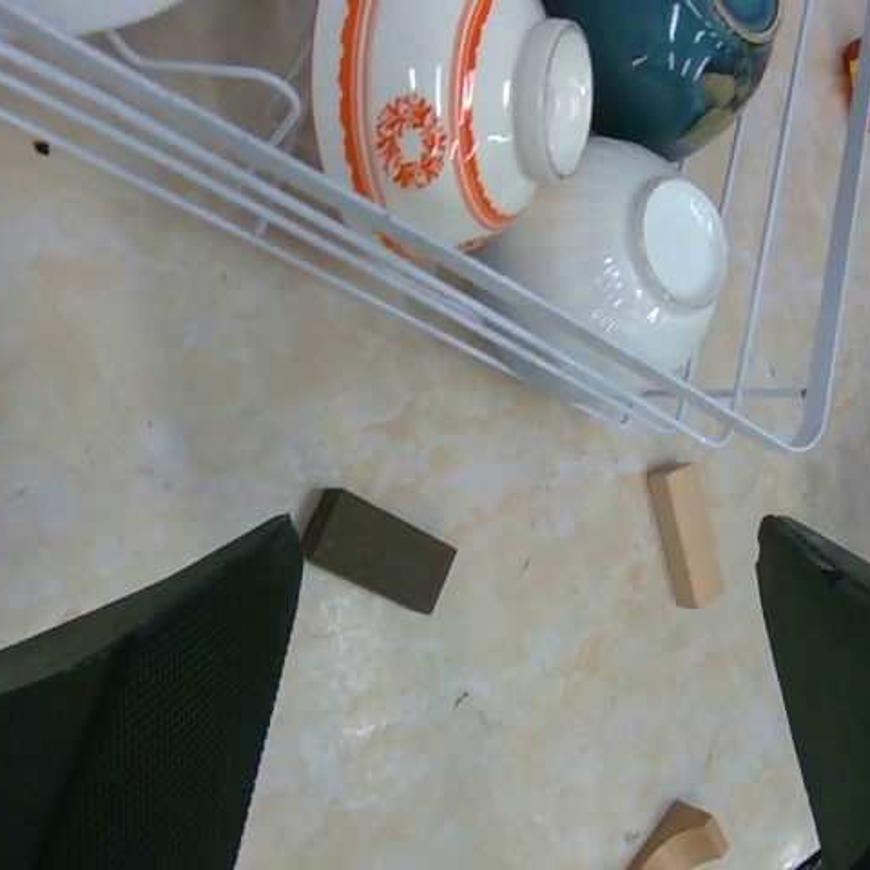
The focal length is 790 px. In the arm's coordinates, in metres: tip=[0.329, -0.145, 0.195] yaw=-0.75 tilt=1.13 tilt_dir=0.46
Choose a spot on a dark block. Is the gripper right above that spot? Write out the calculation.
Dark block: pixel (365, 544)
Where the gripper would land: (245, 541)
Error right in the image ≈ 0.042 m
Error up in the image ≈ -0.001 m
Image right, in the arm's axes = (cos(yaw), sin(yaw)) = (cos(-0.75), sin(-0.75)) = (0.732, -0.682)
Image up, in the arm's axes = (-sin(yaw), cos(yaw)) = (0.682, 0.732)
Move = error right × image right + error up × image up = 0.042 × (0.732, -0.682) + (-0.001) × (0.682, 0.732) = (0.030, -0.029) m
Target = tip + move = (0.329, -0.145) + (0.030, -0.029) = (0.359, -0.174) m
Distance to move = √(0.030² + (-0.029)²) = 0.042 m
Lined up (within 0.02 m)? 0.042 ≥ 0.02, so no
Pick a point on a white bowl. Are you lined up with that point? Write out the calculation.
White bowl: pixel (450, 77)
Where the gripper would land: (245, 541)
Error right in the image ≈ 0.016 m
Error up in the image ≈ 0.132 m
Image right, in the arm's axes = (cos(yaw), sin(yaw)) = (cos(-0.75), sin(-0.75)) = (0.732, -0.682)
Image up, in the arm's axes = (-sin(yaw), cos(yaw)) = (0.682, 0.732)
Move = error right × image right + error up × image up = 0.016 × (0.732, -0.682) + 0.132 × (0.682, 0.732) = (0.102, 0.086) m
Target = tip + move = (0.329, -0.145) + (0.102, 0.086) = (0.431, -0.059) m
Distance to move = √(0.102² + 0.086²) = 0.133 m
Lined up (within 0.02 m)? 0.133 ≥ 0.02, so no
